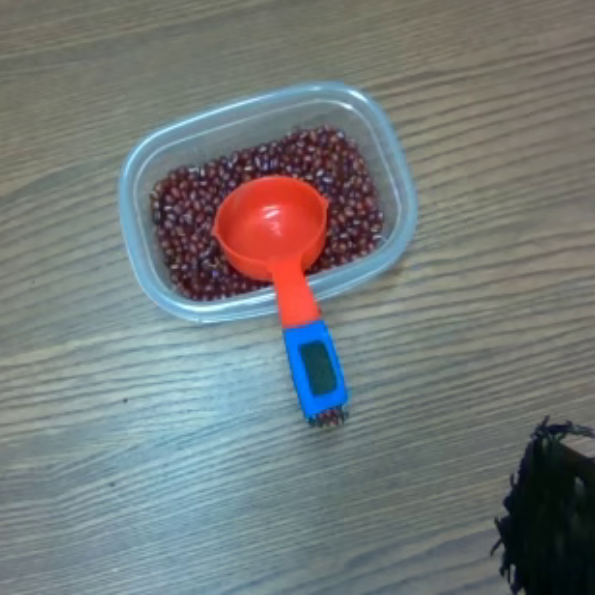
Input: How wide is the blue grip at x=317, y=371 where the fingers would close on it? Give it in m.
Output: 0.023
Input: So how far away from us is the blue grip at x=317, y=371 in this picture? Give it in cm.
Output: 29.6
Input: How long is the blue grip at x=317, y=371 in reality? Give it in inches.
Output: 1.6
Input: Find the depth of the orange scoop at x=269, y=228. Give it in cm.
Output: 38.1
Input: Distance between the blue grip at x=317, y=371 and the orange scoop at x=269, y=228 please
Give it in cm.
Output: 11.1
